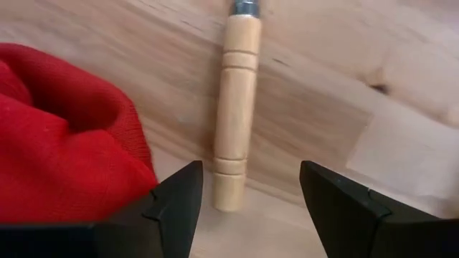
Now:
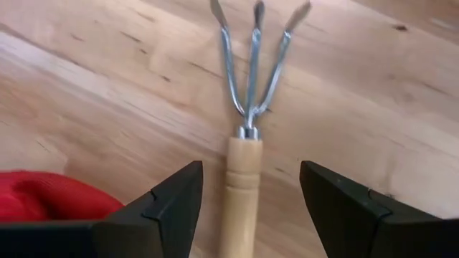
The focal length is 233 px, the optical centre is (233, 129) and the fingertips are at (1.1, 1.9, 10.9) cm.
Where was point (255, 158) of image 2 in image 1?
[252, 37]
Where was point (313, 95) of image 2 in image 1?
out of view
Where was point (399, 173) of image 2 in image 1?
[394, 65]
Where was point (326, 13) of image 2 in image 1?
out of view
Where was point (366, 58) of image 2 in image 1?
out of view
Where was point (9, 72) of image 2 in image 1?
out of view
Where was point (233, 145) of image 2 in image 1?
[230, 24]
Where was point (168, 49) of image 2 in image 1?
out of view
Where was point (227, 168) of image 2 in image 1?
[224, 51]
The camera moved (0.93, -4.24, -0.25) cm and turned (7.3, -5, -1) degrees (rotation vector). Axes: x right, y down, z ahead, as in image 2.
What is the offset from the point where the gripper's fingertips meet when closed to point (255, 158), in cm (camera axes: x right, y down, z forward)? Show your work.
Match in image 1: (252, 37)
Lens distortion: small
Corrected for the turn = (252, 37) rotated by (-7.3, 5, 1) degrees = (273, 70)
Parallax in y = 70 - 158 = -88 px
Pixels from centre = 70 - 129 = -59 px
Depth = (focal length * move down - pixels from centre * move ahead) / parallax = (233 * (-4.24) - (-59) * (-0.25)) / (-88) = (-987.92 - 14.75) / (-88) = -1002.67 / (-88) = 11.4 cm
Right of the camera = (x - centre x) * depth / focal length = (255 - 233) * 11.4 / 233 = 1.1 cm
Down from the camera = (y - centre y) * depth / focal length = (158 - 129) * 11.4 / 233 = 1.4 cm
From the fingertips = (right, down, depth) - fingertips = (1.1, 1.4, 11.4) - (1.1, 1.9, 10.9) = (0.0, -0.5, 0.5) cm
If I closed now, would that point be between the fingertips? maybe
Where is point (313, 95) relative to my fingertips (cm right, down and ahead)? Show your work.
Match in image 1: out of view, so can't triangulate
Depth: about 12.6 cm
Right of the camera = (x - centre x) * depth / focal length = (313 - 233) * 12.6 / 233 = 4.3 cm
Down from the camera = (y - centre y) * depth / focal length = (95 - 129) * 12.6 / 233 = -1.8 cm
From the fingertips = (right, down, depth) - fingertips = (4.3, -1.8, 12.6) - (1.1, 1.9, 10.9) = (3.2, -3.7, 1.7) cm
If I closed now, would that point be between the fingertips? no
